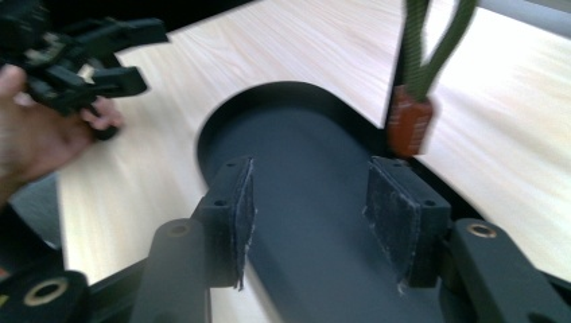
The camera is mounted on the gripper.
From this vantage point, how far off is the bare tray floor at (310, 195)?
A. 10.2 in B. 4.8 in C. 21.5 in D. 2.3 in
A
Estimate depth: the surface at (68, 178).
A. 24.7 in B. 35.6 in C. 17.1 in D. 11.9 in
D
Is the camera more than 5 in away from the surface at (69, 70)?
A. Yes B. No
A
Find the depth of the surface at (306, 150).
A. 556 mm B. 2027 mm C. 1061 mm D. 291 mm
D
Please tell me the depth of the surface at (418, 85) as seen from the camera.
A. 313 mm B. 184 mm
B
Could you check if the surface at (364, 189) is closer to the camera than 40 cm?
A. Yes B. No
A
